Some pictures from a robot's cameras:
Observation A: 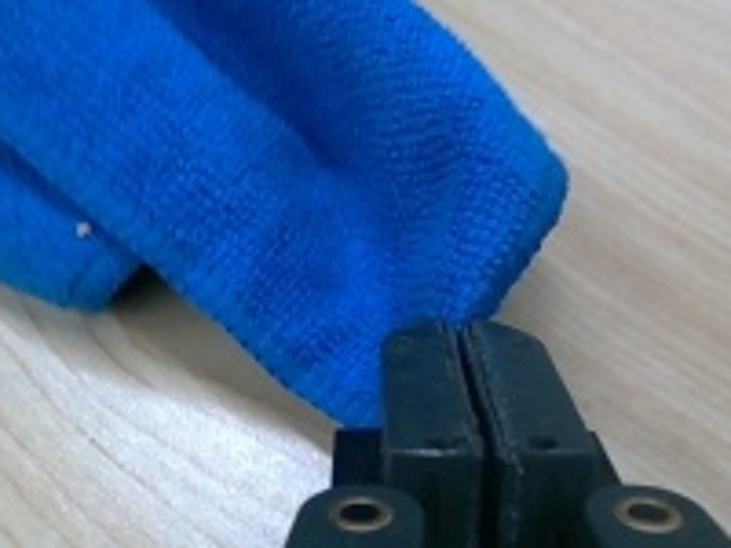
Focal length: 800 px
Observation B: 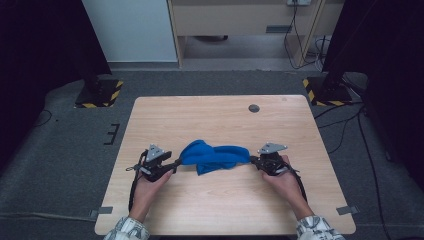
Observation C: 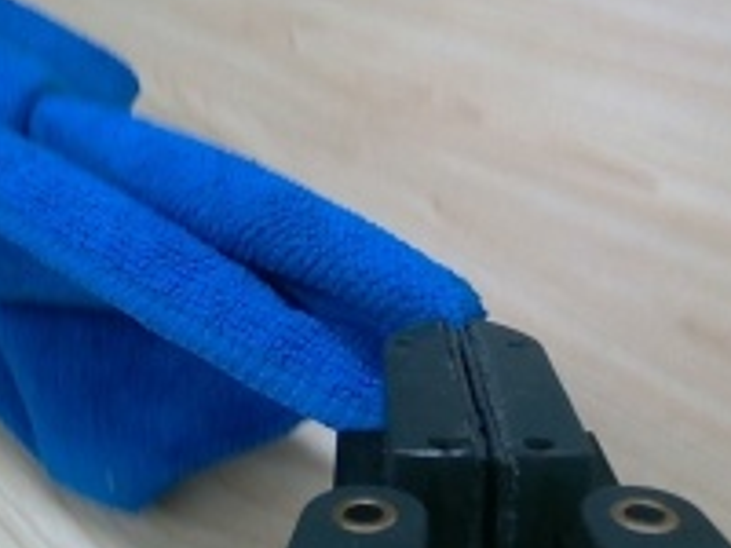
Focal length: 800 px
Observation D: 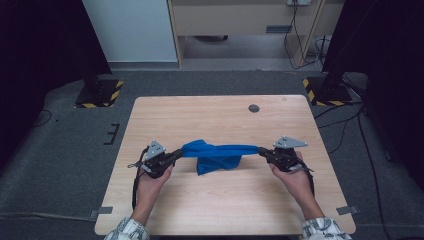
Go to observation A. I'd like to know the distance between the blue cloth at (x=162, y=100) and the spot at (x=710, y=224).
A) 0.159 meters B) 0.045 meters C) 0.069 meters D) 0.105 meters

D

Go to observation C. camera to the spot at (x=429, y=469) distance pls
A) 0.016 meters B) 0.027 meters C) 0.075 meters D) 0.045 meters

C

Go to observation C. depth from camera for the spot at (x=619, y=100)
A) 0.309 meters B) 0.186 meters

A

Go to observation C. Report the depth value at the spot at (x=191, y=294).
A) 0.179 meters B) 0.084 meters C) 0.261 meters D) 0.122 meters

D

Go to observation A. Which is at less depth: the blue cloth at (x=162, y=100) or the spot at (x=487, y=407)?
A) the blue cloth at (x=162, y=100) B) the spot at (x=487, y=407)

B

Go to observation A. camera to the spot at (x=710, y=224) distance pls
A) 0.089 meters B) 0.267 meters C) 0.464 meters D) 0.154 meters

D

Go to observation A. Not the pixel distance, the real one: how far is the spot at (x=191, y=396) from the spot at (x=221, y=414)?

0.006 meters.

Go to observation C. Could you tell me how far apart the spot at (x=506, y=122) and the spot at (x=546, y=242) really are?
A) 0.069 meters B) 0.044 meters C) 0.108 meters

A

